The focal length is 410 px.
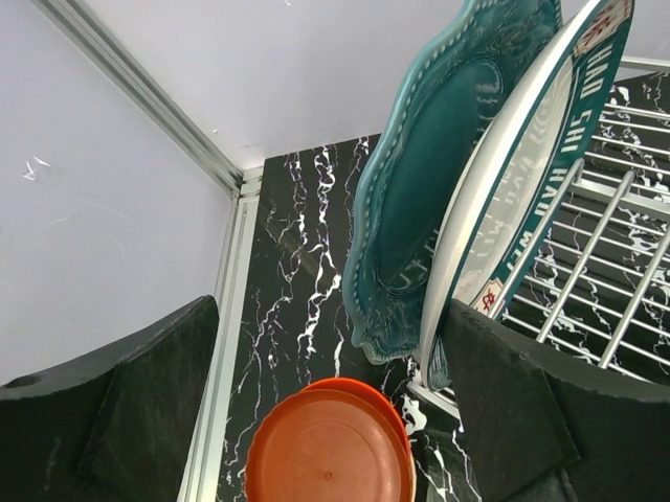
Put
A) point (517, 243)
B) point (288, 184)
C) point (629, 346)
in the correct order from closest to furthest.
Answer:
point (517, 243)
point (629, 346)
point (288, 184)

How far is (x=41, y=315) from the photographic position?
1.311 ft

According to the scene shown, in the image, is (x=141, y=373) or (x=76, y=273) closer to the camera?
(x=141, y=373)

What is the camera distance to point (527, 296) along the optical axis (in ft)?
1.482

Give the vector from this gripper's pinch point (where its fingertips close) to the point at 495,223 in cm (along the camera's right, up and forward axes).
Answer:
(9.2, 3.7, 8.2)

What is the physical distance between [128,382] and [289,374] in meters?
0.446

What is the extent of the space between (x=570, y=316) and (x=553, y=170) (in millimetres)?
225

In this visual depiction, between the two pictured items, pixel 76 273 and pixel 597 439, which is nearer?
pixel 597 439

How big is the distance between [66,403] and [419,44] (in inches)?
20.97

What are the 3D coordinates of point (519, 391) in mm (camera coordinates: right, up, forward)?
(38, -29, 85)

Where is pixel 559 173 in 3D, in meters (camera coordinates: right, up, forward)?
(0.147, 0.054, 0.268)

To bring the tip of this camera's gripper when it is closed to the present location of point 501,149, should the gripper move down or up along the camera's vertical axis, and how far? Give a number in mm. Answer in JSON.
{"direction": "up", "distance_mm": 53}

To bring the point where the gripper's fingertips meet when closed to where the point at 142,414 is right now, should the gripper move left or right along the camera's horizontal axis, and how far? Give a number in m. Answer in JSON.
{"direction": "left", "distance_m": 0.040}

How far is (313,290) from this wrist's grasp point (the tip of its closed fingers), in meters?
0.404

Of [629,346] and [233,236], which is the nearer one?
[629,346]

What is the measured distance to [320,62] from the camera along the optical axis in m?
0.520

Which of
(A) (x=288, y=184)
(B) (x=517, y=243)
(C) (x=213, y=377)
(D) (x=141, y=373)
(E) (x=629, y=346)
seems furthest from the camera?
(A) (x=288, y=184)

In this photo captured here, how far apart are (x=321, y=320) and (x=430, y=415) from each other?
176 millimetres

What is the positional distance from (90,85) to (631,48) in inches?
25.68

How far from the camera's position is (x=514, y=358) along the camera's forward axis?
3.50 inches

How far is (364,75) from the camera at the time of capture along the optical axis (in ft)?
1.762

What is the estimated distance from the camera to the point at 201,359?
127mm

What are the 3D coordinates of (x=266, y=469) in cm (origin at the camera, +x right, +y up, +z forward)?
(-7.6, -23.2, 43.9)

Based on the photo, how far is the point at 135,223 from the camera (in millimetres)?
524

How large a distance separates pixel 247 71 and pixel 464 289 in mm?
443

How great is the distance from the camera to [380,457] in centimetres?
40.7

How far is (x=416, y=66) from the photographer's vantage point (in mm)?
138
